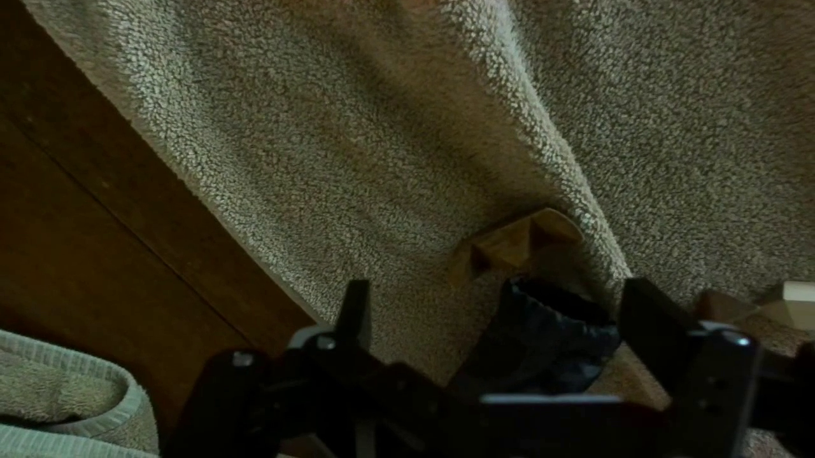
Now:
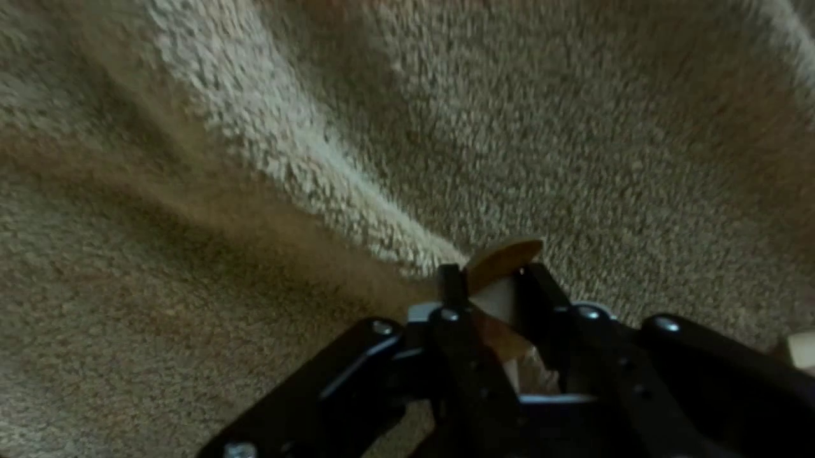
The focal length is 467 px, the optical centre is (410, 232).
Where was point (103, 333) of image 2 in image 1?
[300, 142]
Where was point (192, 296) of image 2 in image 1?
[372, 132]
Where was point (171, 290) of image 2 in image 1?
[359, 124]
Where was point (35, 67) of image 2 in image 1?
out of view
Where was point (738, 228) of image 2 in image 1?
[778, 191]
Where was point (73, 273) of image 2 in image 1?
[295, 92]
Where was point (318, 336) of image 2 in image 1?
[447, 187]
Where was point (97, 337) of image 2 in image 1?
[295, 144]
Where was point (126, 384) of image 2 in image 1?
[303, 184]
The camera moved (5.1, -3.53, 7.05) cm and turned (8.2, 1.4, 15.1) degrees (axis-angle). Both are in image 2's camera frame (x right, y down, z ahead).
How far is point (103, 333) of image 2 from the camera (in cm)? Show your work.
Match in image 1: (300, 142)
Lens distortion: small
With the camera's turn undone = (300, 142) rotated by (-8.2, -1.4, -15.1) degrees = (279, 242)
Disparity in x = 279 - 103 = 176 px
Pixels from centre = 279 - 410 = -131 px
Depth = (focal length * move right - pixels from centre * move ahead) / disparity = (467 * 5.1 - (-131) * 7.05) / 176 = (2381.7 - (-923.55)) / 176 = 3305.25 / 176 = 18.8 cm
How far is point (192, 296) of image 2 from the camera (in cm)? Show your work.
Match in image 1: (372, 132)
Lens distortion: small
With the camera's turn undone = (372, 132) rotated by (-8.2, -1.4, -15.1) degrees = (346, 214)
Disparity in x = 346 - 192 = 154 px
Pixels from centre = 346 - 410 = -64 px
Depth = (focal length * move right - pixels from centre * move ahead) / disparity = (467 * 5.1 - (-64) * 7.05) / 154 = (2381.7 - (-451.2)) / 154 = 2832.9 / 154 = 18.4 cm
